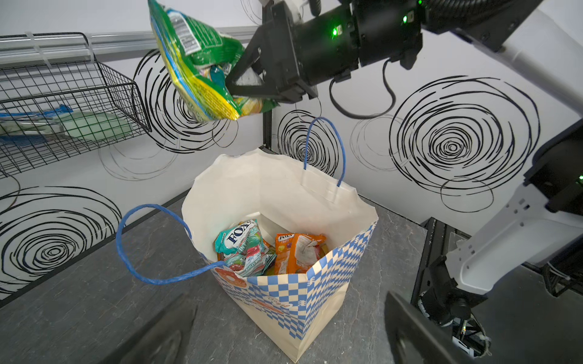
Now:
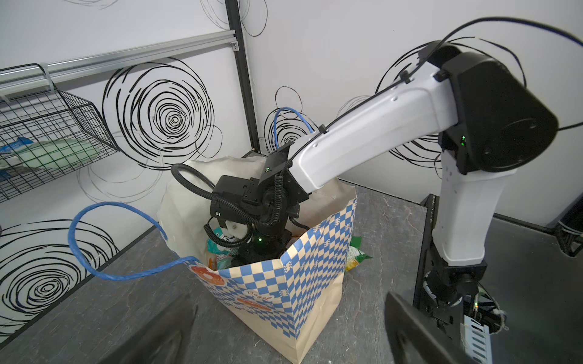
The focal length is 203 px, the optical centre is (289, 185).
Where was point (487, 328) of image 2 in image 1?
[472, 351]
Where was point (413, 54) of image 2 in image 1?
[438, 83]
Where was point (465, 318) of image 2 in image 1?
[453, 338]
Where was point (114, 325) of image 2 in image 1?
[119, 298]
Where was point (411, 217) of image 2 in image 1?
[411, 237]
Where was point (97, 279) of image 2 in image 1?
[103, 250]
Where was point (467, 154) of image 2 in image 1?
moved
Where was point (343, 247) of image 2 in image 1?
[355, 261]
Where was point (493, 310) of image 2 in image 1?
[478, 335]
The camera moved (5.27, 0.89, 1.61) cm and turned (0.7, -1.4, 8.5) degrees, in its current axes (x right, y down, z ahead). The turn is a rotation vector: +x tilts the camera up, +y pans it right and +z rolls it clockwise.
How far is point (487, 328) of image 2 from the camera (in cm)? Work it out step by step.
Match in image 1: (472, 351)
Lens distortion: small, but non-square pixels can throw off triangulation
Depth by eye ≈ 39.4 cm
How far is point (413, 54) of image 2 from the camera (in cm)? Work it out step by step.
Match in image 1: (438, 83)
Lens distortion: small, but non-square pixels can throw off triangulation
Depth by eye ≈ 50.1 cm
